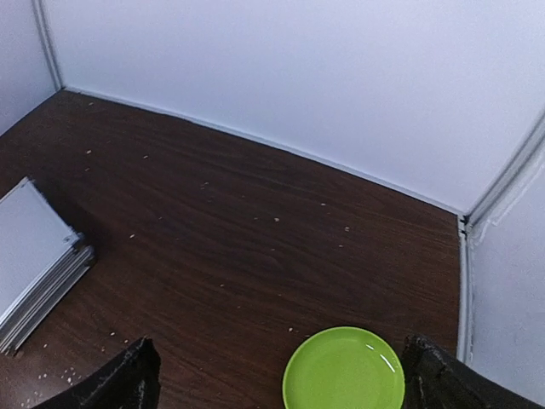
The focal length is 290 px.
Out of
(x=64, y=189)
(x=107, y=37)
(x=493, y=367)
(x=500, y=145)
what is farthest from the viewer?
(x=107, y=37)

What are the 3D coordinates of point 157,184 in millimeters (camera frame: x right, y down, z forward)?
(-204, -31, 468)

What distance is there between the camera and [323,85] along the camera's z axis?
458 millimetres

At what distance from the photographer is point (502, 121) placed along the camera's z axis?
36.7cm

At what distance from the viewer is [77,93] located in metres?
0.653

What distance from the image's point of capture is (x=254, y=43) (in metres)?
0.445

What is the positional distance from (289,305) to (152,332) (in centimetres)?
18.1

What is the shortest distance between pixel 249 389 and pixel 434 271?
33.3cm

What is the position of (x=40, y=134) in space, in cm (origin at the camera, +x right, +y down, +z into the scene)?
(-58.0, -16.8, 53.1)

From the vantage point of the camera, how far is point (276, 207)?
0.465 m

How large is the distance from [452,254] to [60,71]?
1112 millimetres

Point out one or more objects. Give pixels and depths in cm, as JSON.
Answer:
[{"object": "case", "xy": [30, 255], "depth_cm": 28.4}]

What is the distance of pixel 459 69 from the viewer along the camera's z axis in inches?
13.67

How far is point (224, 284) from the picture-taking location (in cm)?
37.1

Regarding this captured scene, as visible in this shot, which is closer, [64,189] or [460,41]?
[460,41]

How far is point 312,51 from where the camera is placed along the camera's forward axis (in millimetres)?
423

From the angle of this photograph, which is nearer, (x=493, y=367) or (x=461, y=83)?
(x=493, y=367)

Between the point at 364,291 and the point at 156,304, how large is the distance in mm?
285
